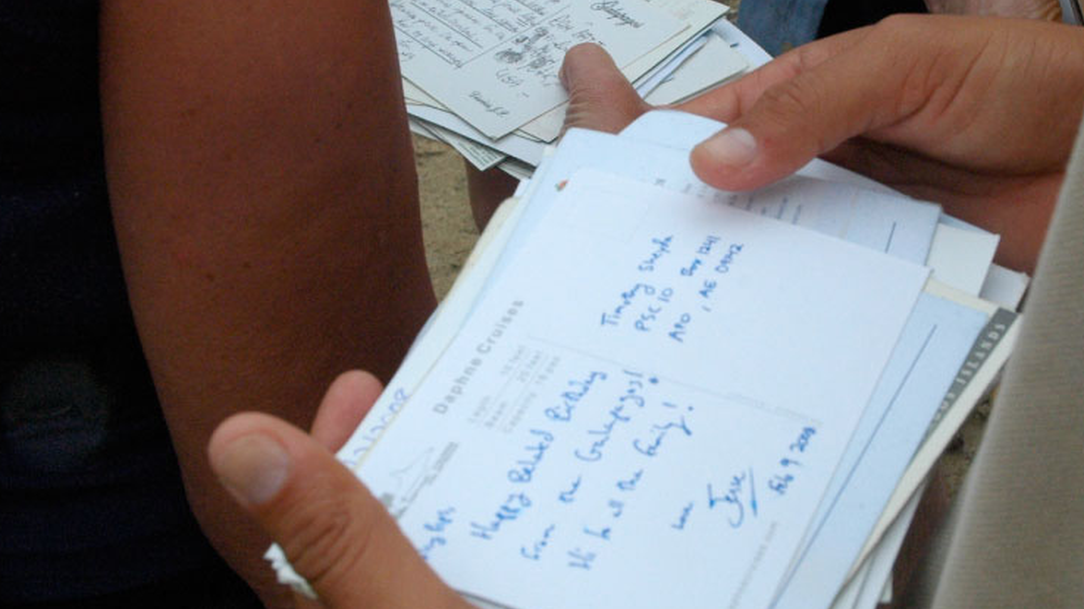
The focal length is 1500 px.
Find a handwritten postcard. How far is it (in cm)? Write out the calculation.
Pixel: (642, 418)
Opposite edges: (439, 573), (861, 250)
Size in pixels = √((861 - 439)² + (573 - 250)²) = 531 px
Physical size ≈ 13.5 cm
Depth = focal length · physical size / size in pixels = 1500 · 13.5 / 531 = 38.1 cm
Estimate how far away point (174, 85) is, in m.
0.404
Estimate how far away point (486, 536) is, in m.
0.365
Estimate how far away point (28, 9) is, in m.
0.390
